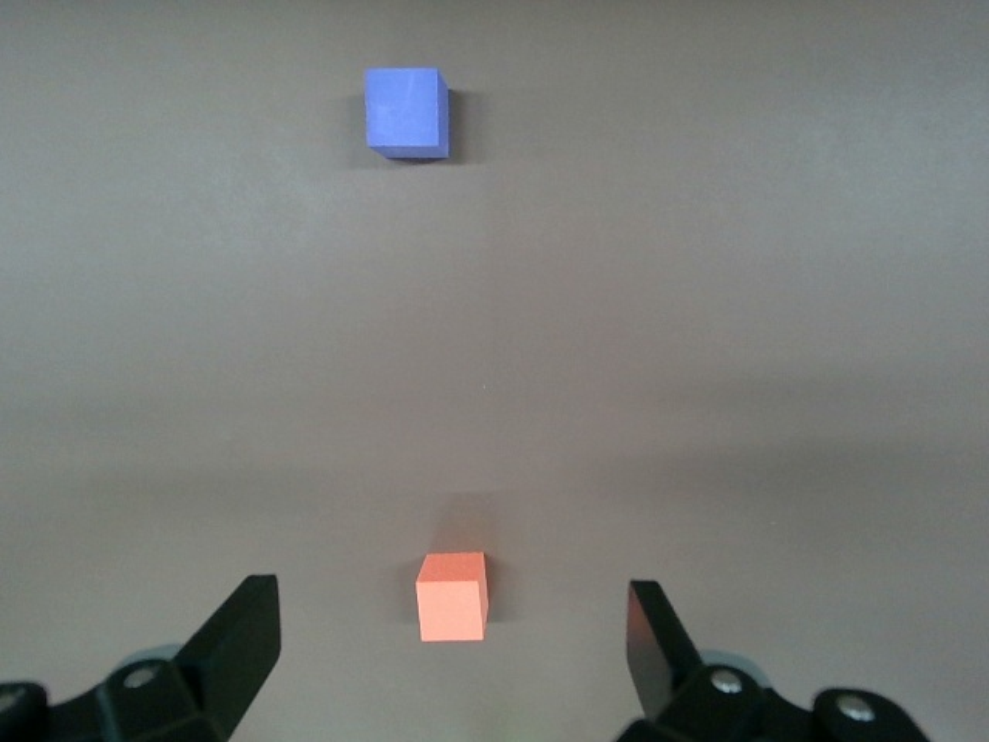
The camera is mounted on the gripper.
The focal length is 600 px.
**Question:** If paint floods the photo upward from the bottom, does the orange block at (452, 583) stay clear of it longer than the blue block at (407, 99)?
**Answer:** no

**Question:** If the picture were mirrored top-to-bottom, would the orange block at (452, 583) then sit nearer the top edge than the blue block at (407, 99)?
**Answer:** yes

